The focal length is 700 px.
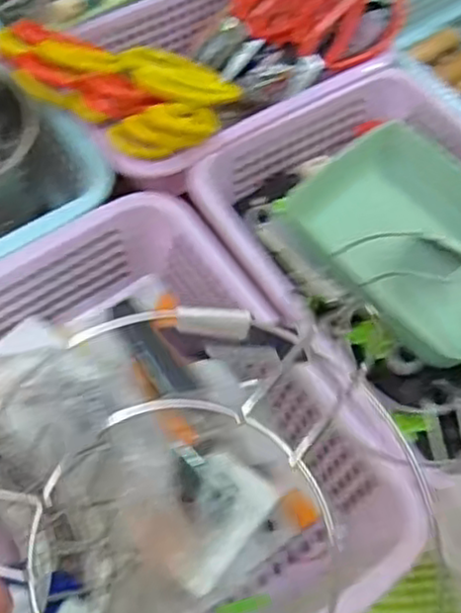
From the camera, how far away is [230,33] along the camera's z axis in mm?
740

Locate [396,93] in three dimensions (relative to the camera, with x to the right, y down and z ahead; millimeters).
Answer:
(154, -199, 650)

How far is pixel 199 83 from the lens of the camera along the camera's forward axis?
65.3cm

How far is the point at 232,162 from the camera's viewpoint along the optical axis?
619mm

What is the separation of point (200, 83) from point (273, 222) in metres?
0.16

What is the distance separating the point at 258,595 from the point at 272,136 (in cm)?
38.2

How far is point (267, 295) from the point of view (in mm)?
534

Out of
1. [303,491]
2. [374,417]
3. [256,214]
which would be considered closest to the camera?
[374,417]

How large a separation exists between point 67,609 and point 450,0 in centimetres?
80.5

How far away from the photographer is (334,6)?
0.66 meters

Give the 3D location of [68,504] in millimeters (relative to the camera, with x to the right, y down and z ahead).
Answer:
(-96, 117, 420)

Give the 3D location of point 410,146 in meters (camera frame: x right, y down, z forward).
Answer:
(0.152, -0.136, 0.596)

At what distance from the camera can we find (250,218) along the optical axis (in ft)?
2.03

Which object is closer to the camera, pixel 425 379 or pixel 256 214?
pixel 425 379

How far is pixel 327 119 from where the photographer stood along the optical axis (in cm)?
66.0

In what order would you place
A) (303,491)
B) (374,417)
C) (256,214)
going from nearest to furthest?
(374,417), (303,491), (256,214)

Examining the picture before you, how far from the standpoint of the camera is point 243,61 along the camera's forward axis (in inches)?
27.57

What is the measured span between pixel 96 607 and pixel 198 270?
0.850 ft

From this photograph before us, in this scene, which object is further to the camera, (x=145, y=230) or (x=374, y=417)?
(x=145, y=230)

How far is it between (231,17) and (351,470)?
18.91 inches

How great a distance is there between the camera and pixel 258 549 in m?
0.53

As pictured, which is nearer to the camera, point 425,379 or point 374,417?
point 374,417
